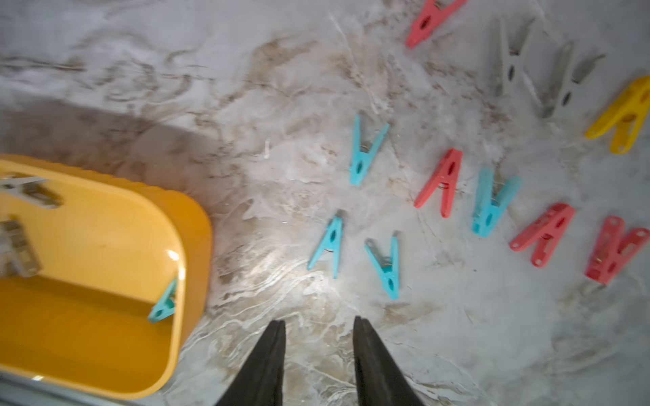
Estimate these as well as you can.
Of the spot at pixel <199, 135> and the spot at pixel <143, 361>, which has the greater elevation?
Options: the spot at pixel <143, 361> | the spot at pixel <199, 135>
the spot at pixel <143, 361>
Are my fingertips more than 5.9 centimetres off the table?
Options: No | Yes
Yes
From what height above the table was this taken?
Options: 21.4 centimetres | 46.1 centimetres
21.4 centimetres
